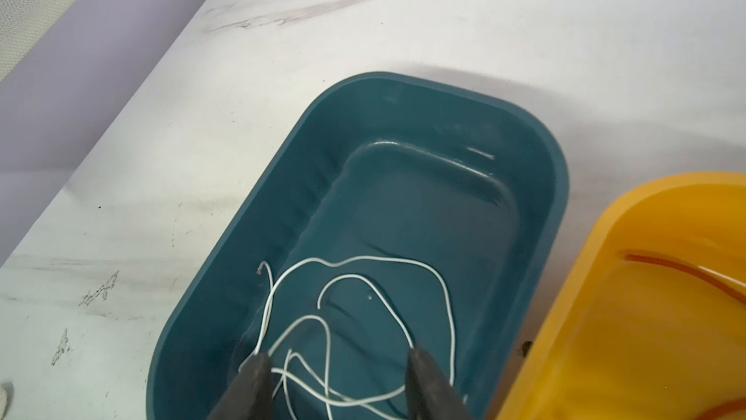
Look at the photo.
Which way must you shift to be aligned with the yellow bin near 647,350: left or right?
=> right
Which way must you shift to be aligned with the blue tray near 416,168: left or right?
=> right
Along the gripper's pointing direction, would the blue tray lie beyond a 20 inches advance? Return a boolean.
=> false
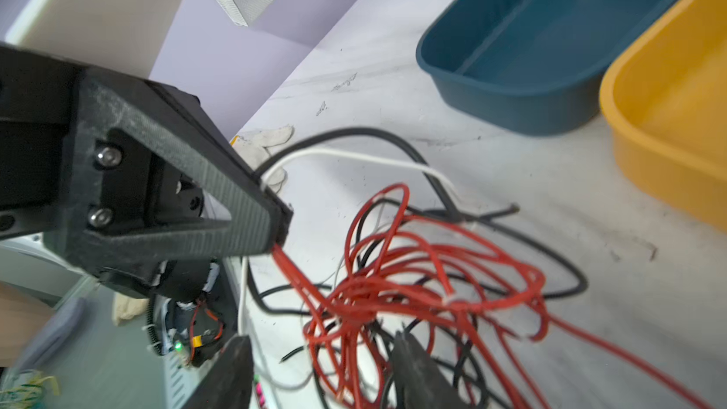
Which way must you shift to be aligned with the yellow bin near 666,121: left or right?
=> right
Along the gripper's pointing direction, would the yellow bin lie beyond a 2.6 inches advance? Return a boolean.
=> true
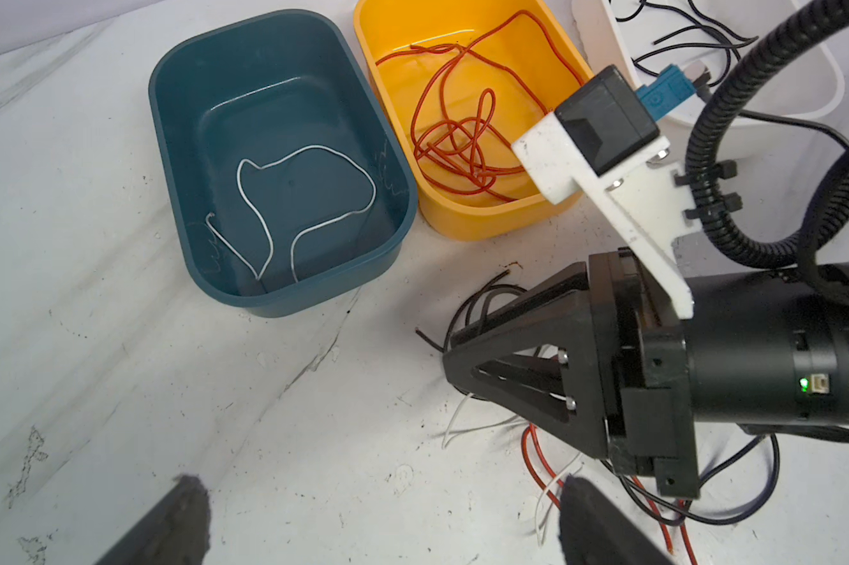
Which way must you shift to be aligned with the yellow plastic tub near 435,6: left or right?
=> right
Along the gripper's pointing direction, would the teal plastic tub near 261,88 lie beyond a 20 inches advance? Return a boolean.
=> false
